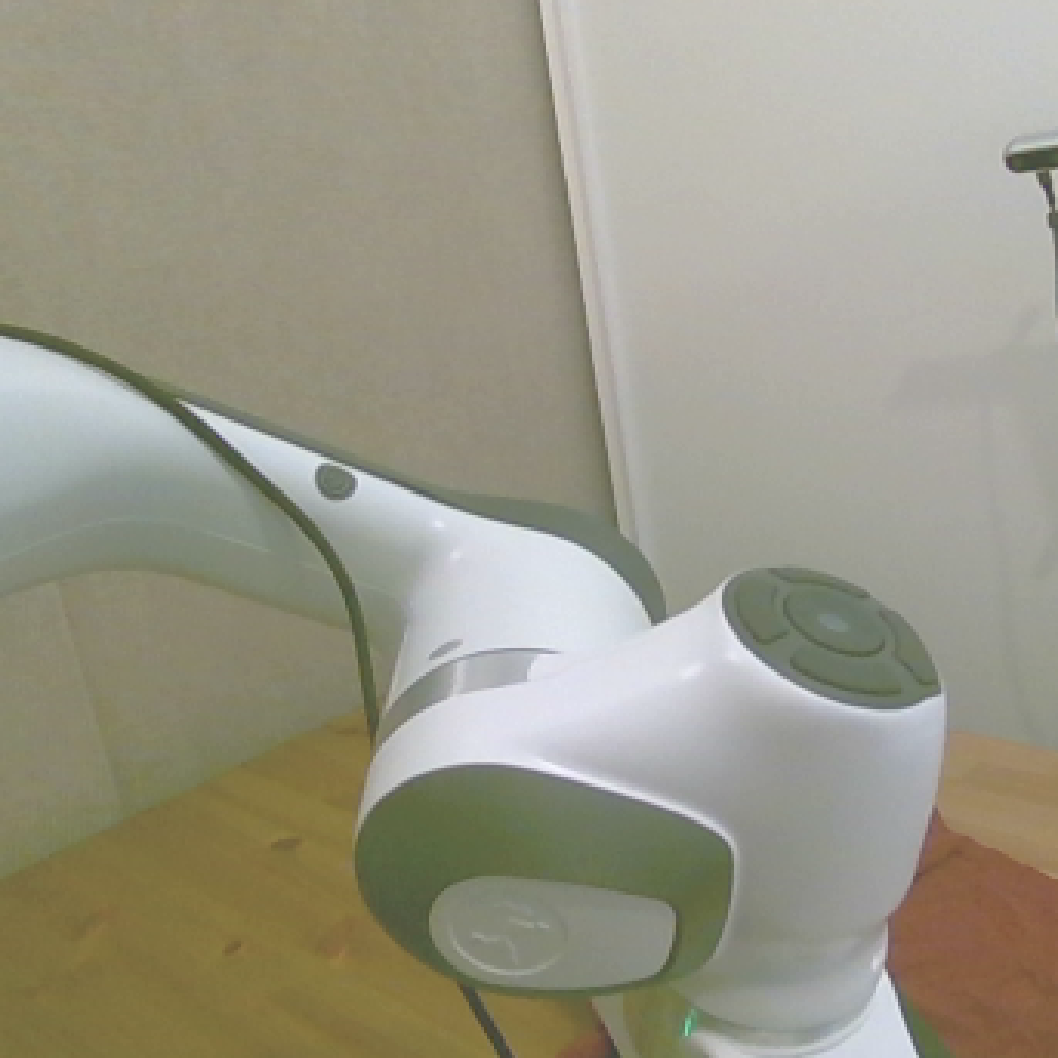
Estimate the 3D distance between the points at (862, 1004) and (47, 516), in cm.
29.3
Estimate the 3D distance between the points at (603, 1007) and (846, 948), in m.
0.176
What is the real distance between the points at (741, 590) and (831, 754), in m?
0.055
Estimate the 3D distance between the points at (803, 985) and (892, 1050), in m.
0.051
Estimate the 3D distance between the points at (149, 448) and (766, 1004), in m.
0.259
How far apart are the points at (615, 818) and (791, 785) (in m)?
0.050
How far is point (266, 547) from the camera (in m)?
0.411
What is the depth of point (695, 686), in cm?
34.1
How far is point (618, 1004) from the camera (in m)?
0.496
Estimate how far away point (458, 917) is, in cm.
33.7
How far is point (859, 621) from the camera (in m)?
0.363
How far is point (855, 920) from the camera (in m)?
0.365
